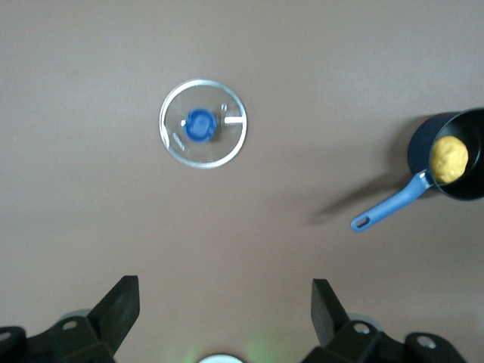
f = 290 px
The span of the lid from edge to edge is 175 mm.
A gripper closing on the potato needs an opening of about 73 mm.
distance from the pot near (420, 148) to the potato near (448, 159) is roughly 56 mm
